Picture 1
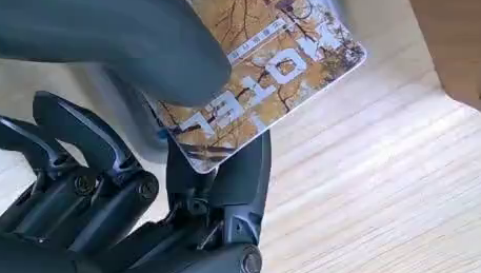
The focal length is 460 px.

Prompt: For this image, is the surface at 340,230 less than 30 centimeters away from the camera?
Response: yes

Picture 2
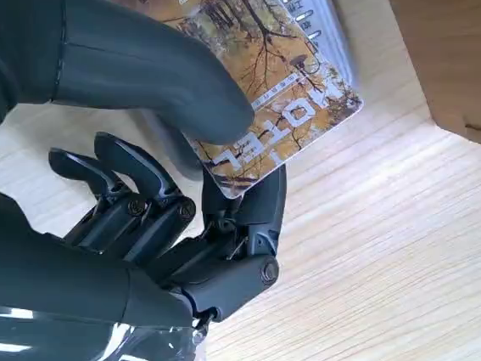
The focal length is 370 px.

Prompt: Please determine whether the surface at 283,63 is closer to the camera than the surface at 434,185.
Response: yes

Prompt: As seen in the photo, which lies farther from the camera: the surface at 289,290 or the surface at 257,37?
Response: the surface at 289,290

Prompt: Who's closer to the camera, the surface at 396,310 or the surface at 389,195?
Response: the surface at 389,195

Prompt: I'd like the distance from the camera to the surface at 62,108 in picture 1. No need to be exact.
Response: roughly 14 centimeters

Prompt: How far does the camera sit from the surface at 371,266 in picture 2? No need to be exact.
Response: roughly 22 centimeters

